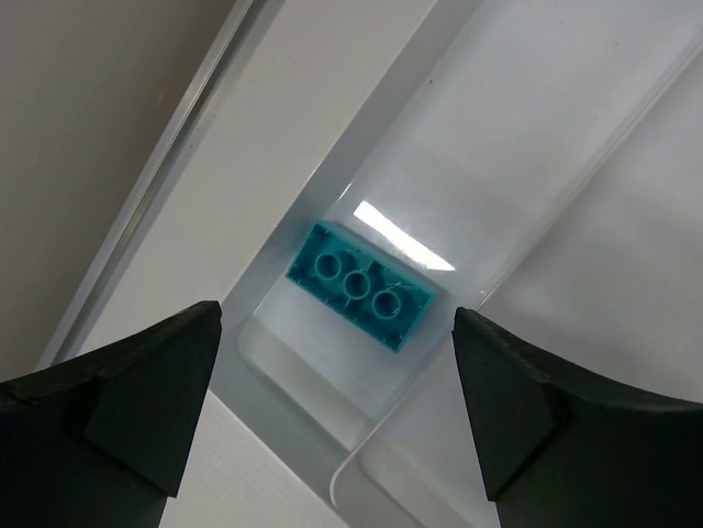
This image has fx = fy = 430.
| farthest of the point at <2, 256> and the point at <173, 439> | The point at <2, 256>. |
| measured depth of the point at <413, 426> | 21.0 cm. |
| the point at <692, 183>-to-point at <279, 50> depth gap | 5.4 cm. |
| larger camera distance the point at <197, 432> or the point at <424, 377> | The point at <197, 432>. |
